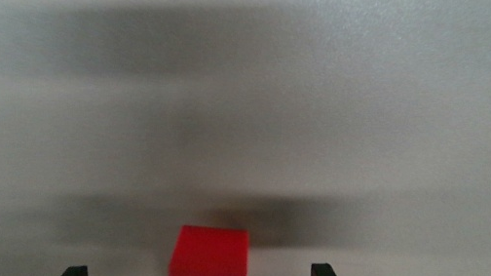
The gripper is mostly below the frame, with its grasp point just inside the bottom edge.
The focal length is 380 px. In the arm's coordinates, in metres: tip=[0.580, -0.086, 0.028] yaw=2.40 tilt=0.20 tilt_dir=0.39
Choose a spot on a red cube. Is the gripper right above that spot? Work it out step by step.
Red cube: at (208, 259)
Where the gripper would land: (201, 268)
Gap right in the picture ≈ 0.003 m
Gap up in the picture ≈ 0.000 m
Picture right, in the arm's axes = (cos(yaw), sin(yaw)) = (cos(2.40), sin(2.40)) = (-0.737, 0.675)
Picture up, in the arm's axes = (-sin(yaw), cos(yaw)) = (-0.675, -0.737)
Move = gap right * picture right + gap up * picture up = 0.003 * (-0.737, 0.675) + 0.000 * (-0.675, -0.737) = (-0.002, 0.002) m
Goal = tip + move = (0.580, -0.086) + (-0.002, 0.002) = (0.578, -0.084) m
Length of the move = sqrt((-0.002)^2 + 0.002^2) = 0.003 m
Lined up (within 0.02 m)? 0.003 < 0.02, so yes
